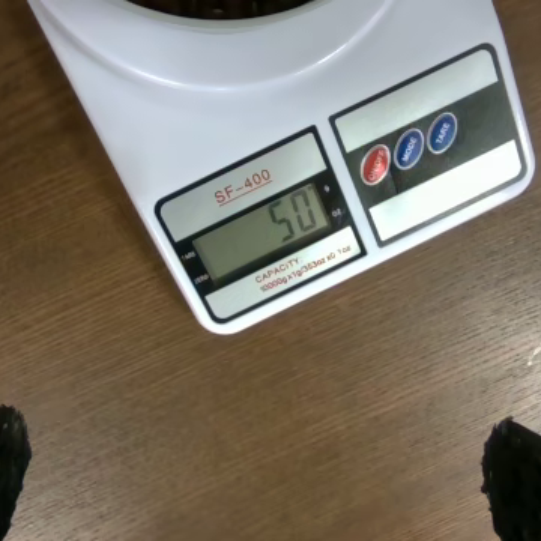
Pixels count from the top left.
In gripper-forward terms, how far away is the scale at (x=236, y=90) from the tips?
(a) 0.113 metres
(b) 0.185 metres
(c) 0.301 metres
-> a
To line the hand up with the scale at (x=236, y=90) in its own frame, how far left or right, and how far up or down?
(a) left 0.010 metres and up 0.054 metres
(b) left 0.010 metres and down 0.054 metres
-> a
